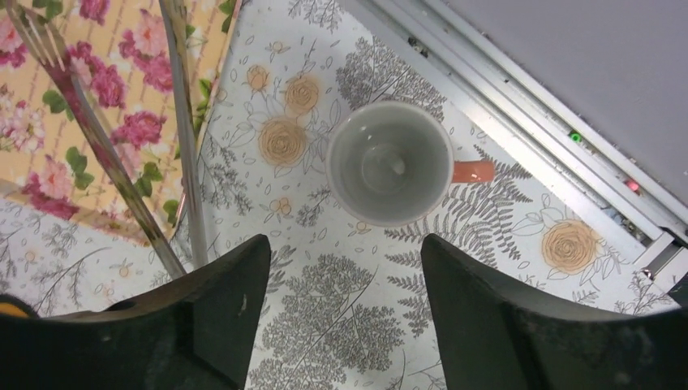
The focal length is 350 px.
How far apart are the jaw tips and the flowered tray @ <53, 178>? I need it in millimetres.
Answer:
My estimate: 294 mm.
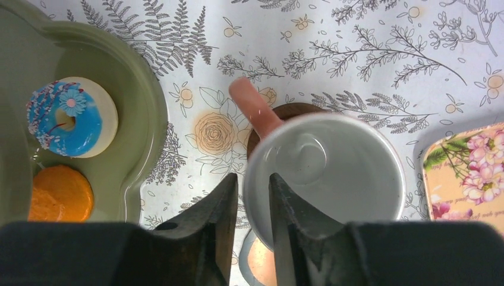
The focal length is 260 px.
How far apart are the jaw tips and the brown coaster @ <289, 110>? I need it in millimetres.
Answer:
My estimate: 98 mm.
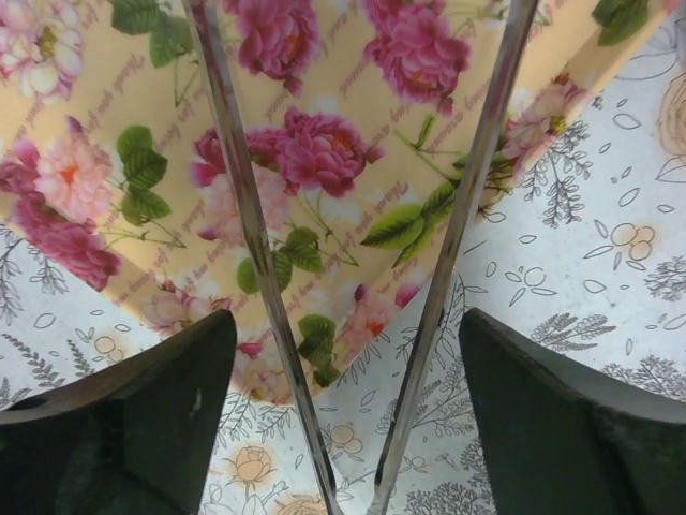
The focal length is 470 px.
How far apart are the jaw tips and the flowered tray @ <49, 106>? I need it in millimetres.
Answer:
My estimate: 134 mm.
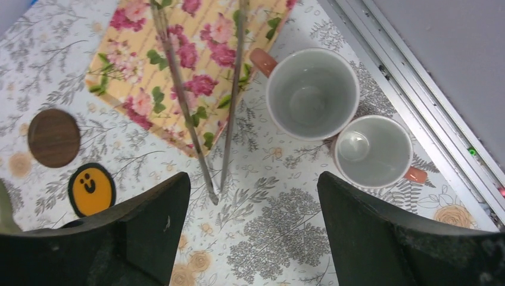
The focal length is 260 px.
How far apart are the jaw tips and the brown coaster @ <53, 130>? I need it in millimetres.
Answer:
My estimate: 387 mm.
